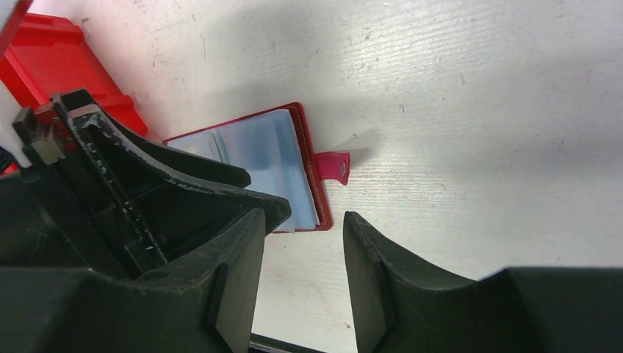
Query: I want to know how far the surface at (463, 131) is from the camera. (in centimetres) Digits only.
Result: 19.7
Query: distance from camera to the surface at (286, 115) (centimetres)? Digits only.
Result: 23.9
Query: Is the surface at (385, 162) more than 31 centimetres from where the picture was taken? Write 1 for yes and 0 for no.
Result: 0
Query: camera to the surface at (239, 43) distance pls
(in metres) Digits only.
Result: 0.249
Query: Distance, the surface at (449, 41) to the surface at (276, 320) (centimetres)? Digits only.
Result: 28.9
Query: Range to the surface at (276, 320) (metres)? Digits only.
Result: 0.324
